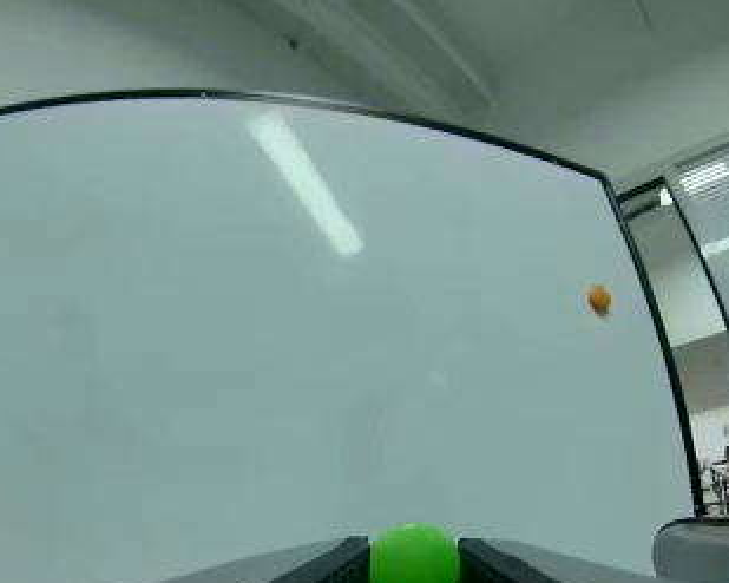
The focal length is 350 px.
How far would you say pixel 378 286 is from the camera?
0.994ft

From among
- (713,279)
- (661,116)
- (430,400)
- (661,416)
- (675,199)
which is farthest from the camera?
(661,116)

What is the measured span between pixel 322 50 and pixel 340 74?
0.592ft

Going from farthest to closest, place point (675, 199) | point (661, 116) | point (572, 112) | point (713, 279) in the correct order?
point (572, 112) > point (661, 116) > point (675, 199) > point (713, 279)

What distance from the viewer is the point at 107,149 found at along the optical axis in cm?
33.5

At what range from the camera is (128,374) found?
23.0cm

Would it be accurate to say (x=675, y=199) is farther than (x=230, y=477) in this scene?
Yes

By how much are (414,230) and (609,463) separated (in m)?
0.29

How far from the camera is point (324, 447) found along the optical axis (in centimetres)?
22.8

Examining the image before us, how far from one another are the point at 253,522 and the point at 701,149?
1854 millimetres

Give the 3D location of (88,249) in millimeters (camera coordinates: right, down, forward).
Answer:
(-233, -45, 274)

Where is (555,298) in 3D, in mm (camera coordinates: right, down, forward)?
(195, 2, 337)

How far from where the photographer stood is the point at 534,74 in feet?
6.26

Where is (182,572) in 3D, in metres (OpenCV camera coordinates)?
(-0.121, 0.168, 0.170)

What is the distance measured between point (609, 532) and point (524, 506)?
0.10m

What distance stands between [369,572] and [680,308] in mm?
2097

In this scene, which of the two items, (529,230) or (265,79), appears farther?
(265,79)

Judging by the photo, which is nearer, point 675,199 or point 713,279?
point 713,279

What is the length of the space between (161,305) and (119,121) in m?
0.25

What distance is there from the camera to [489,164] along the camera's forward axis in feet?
1.40

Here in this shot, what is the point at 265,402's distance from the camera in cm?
23.8

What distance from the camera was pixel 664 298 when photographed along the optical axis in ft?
5.01

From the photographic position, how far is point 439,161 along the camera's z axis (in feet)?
1.33
